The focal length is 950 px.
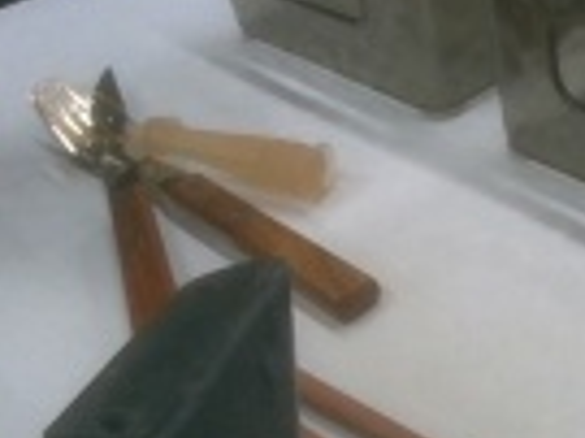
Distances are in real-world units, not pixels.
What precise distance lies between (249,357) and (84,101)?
1.197 ft

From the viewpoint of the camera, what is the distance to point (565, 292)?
26.3 cm

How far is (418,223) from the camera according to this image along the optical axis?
12.15 inches

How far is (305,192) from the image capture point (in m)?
0.33

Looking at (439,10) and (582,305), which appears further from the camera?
(439,10)

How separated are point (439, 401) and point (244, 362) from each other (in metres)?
0.17

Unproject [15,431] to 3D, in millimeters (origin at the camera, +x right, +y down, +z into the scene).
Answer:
(-74, 59, 279)

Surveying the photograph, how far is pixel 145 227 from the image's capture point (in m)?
0.33

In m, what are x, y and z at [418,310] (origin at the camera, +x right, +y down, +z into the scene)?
(0.037, 0.027, 0.275)

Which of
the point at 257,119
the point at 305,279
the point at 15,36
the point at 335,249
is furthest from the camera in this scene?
the point at 15,36

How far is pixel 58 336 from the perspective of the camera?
1.016 ft

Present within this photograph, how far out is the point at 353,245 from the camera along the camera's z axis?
309 mm

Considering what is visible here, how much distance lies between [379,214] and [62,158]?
0.483 feet

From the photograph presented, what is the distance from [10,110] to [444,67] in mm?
206

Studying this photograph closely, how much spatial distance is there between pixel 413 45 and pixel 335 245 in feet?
0.28

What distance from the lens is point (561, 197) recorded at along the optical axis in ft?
0.98

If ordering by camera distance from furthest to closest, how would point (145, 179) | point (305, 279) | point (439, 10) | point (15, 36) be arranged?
point (15, 36)
point (145, 179)
point (439, 10)
point (305, 279)

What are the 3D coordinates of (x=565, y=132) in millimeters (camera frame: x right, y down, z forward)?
(88, -28, 295)

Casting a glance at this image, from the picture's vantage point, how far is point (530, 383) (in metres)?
0.24

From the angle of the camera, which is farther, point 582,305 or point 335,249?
point 335,249

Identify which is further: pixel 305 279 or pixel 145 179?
pixel 145 179

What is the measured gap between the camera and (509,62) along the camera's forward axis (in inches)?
11.92

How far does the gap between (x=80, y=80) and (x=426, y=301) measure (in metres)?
0.24
